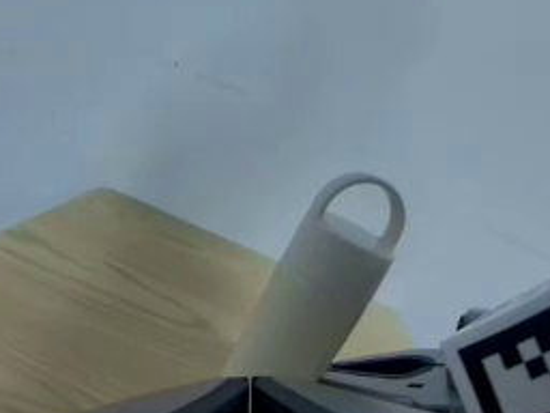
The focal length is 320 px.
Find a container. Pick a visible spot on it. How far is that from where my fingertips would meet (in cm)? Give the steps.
Where the fingertips would meet: at (264, 362), depth: about 11.0 cm
Container: at (321, 289), depth: about 16.8 cm
Forward = object depth - fingertip depth = 16.8 - 11.0 = 5.8 cm
Right of the fingertips: about 3.4 cm
Down from the fingertips: about -1.3 cm
Distance = sqrt(forward^2 + right^2 + down^2) = sqrt(5.8^2 + 3.4^2 + (-1.3)^2) = 6.8 cm
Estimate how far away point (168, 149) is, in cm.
54.5
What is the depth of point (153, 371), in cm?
25.0
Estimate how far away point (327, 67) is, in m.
0.490
